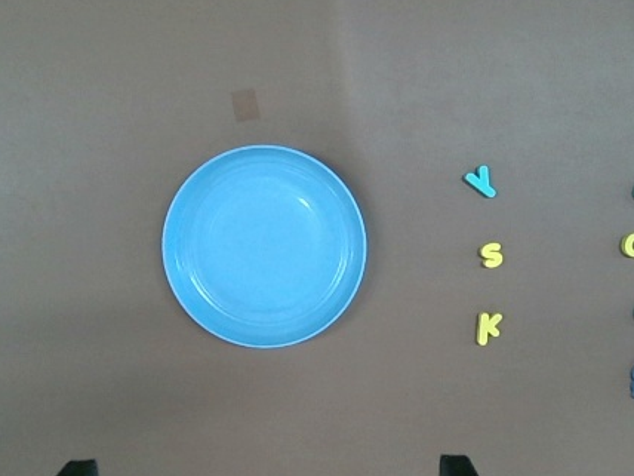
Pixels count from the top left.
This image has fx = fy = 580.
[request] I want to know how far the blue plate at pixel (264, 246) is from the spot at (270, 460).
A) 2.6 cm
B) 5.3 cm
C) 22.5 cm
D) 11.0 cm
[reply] C)
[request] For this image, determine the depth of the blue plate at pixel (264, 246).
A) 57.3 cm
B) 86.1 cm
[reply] A)
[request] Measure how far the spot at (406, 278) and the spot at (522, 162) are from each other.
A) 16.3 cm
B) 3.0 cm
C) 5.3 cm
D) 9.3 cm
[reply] A)
